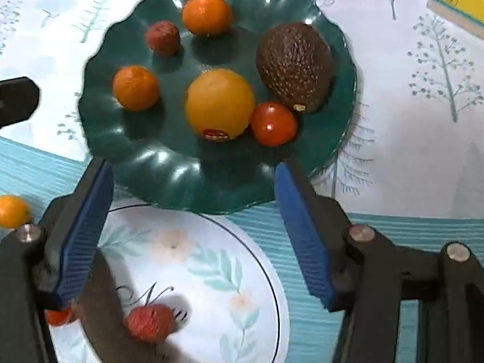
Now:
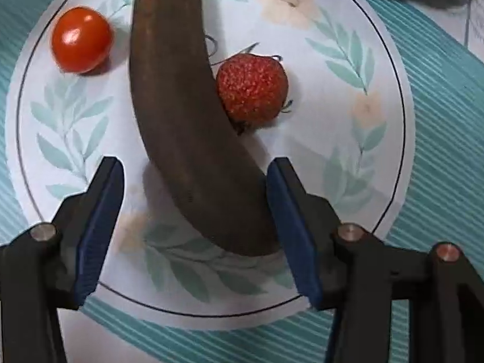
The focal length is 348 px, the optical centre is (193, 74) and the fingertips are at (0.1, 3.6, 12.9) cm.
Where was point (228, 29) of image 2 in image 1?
[135, 277]
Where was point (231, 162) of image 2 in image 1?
out of view
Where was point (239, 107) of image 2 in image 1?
[143, 337]
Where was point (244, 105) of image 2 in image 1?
[146, 336]
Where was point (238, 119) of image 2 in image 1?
[147, 342]
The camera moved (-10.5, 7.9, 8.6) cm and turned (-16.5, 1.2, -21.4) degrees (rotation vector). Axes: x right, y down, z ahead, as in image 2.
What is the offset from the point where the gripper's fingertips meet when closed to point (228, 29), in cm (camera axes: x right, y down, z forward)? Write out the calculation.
In image 1: (135, 277)
Lens distortion: too large to triangulate
Estimated depth ≈ 17.0 cm
Right of the camera = (x − centre x) × depth / focal length = (228 − 193) × 17.0 / 348 = 1.7 cm
Down from the camera = (y − centre y) × depth / focal length = (29 − 74) × 17.0 / 348 = -2.2 cm
From the fingertips = (right, down, depth) − fingertips = (1.7, -2.2, 17.0) − (0.1, 3.6, 12.9) = (1.6, -5.8, 4.1) cm
Would closing now pinch that exact spot? no
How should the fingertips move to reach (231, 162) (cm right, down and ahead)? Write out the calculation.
In image 1: out of view, so can't triangulate
Estimated depth ≈ 11.9 cm
Right of the camera = (x − centre x) × depth / focal length = (231 − 193) × 11.9 / 348 = 1.3 cm
Down from the camera = (y − centre y) × depth / focal length = (162 − 74) × 11.9 / 348 = 3.0 cm
From the fingertips = (right, down, depth) − fingertips = (1.3, 3.0, 11.9) − (0.1, 3.6, 12.9) = (1.2, -0.6, -1.0) cm
Would closing now pinch that exact spot? yes
